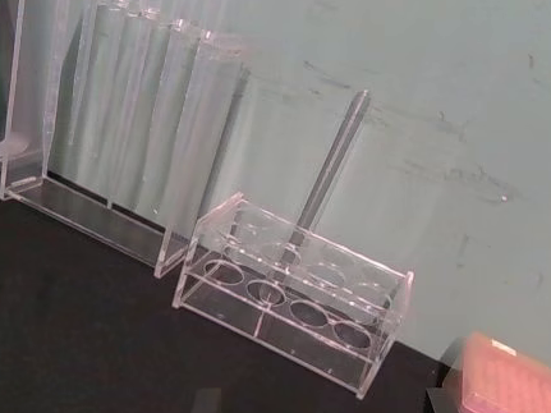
In three-dimensional space, how far apart are the spot at pixel 352,211 and the spot at pixel 504,284? Write numbers in words.
thirteen centimetres
distance from camera to the spot at pixel 352,211? Write numbers in words.
forty-one centimetres
Is the spot at pixel 504,284 located more distant from the camera compared to the spot at pixel 166,183? Reply YES or NO.
NO
